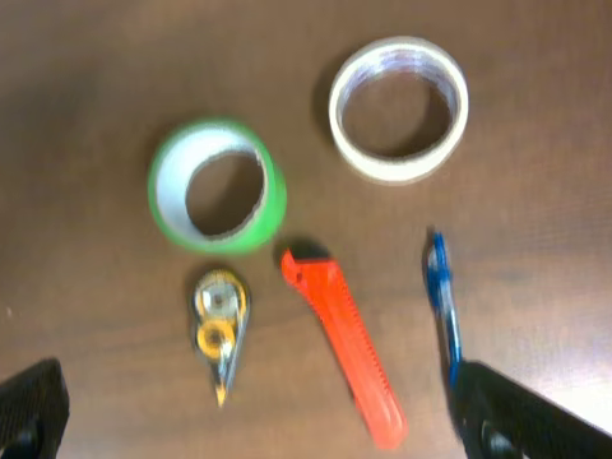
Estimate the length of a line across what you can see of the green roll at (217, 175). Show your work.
Actual size ≈ 9.0 cm
Opposite edges: (217, 119), (217, 253)
Apparent size = 253 - 119 = 134 px
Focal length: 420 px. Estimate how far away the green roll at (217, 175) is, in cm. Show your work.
Distance = focal length * actual size / apparent size = 420 * 9.0 / 134 = 28.2 cm
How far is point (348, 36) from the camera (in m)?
0.32
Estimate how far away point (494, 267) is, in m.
0.28
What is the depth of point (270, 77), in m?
0.33
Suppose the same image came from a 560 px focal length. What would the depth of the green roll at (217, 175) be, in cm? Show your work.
Distance = focal length * actual size / apparent size = 560 * 9.0 / 134 = 37.6 cm
